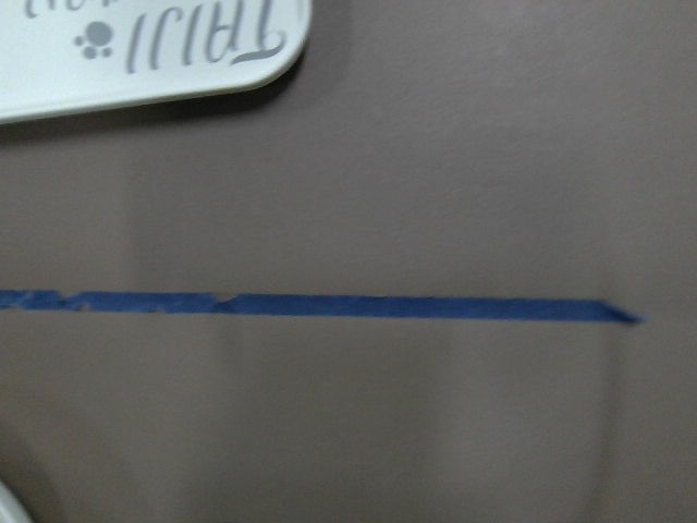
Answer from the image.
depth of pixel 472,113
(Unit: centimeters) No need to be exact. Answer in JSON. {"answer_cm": 21}
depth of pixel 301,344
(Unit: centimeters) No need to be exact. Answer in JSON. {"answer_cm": 22}
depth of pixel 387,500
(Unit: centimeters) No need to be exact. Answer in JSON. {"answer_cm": 21}
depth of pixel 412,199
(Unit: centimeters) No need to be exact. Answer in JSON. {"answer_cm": 21}
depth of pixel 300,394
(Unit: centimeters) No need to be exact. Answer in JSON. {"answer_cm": 22}
